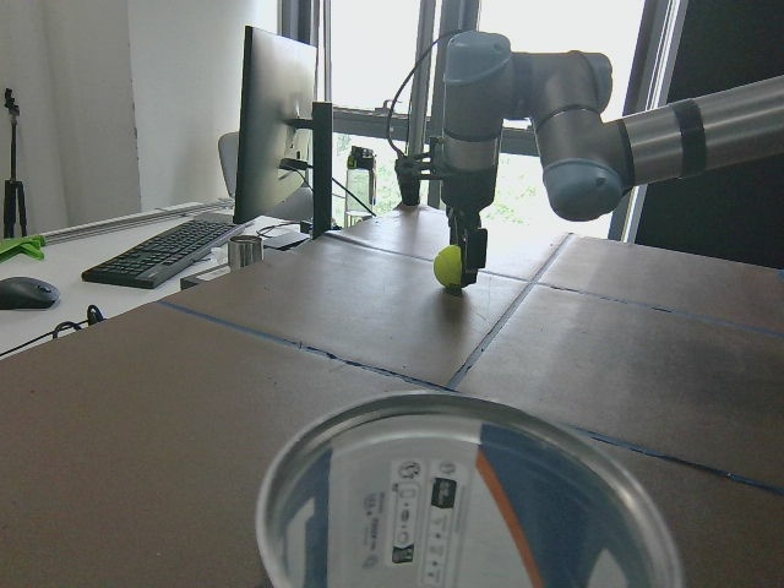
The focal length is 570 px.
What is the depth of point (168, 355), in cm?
60.0
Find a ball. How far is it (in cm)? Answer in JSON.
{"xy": [447, 263], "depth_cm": 83.1}
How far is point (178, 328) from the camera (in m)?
0.661
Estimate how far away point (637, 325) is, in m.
0.781
